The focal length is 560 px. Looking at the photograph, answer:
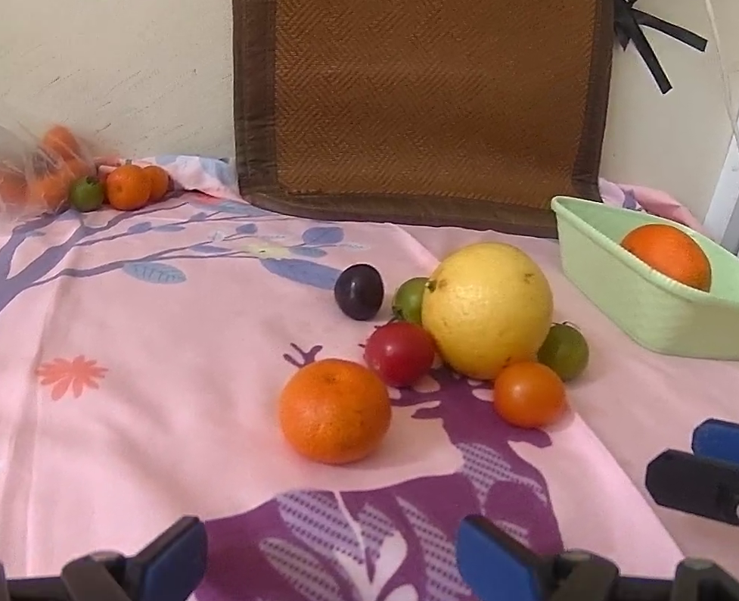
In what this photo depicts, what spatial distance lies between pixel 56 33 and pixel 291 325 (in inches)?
14.66

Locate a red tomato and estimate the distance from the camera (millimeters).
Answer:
(400, 353), 244 millimeters

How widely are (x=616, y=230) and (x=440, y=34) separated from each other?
0.242 meters

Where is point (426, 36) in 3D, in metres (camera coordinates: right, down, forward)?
(0.056, -0.253, 0.495)

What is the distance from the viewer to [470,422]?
0.237 metres

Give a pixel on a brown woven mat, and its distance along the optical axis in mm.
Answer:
[417,57], 501 mm

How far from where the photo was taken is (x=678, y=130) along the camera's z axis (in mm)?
633

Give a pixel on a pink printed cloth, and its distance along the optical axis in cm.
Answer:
(24,406), 19.7 cm

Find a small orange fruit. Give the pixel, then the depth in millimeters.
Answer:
[529, 394], 232 millimeters

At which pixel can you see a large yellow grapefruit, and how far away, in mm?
(487, 309), 239 mm

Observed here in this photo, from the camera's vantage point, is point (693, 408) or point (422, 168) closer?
point (693, 408)

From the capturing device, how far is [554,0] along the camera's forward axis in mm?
495

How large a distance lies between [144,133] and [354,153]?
0.651ft

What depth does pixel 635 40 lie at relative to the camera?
0.553 m

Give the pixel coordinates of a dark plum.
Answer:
(358, 290)

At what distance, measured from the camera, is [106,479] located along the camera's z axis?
0.569 feet

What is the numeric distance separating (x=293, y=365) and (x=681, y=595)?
20.1 centimetres

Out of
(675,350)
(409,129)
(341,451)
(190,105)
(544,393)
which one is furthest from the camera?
(409,129)

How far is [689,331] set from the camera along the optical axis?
12.52 inches

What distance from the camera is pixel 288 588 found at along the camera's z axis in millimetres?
148

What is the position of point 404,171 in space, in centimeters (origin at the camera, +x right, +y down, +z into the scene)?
(3.4, -12.6, 53.9)

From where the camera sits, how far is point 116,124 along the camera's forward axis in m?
0.469

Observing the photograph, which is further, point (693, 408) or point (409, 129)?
point (409, 129)
